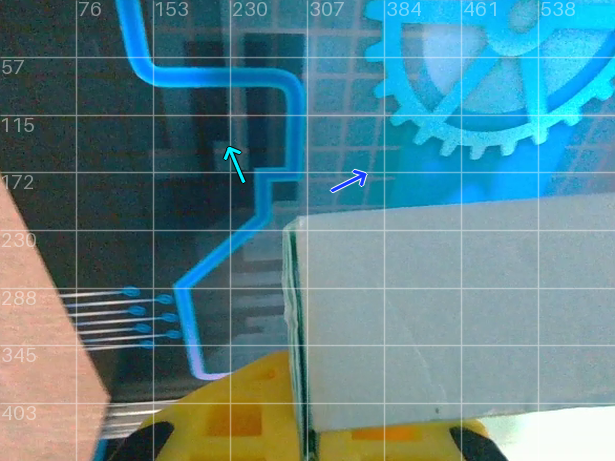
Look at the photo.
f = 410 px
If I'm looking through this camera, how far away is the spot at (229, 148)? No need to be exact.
Looking through the camera, the spot at (229, 148) is about 41 centimeters away.
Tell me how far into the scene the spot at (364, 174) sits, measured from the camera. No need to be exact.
The range from the camera to the spot at (364, 174) is 45 centimeters.
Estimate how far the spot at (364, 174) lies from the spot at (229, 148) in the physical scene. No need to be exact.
As the crow flies, the spot at (229, 148) to the spot at (364, 174) is 15 centimeters.
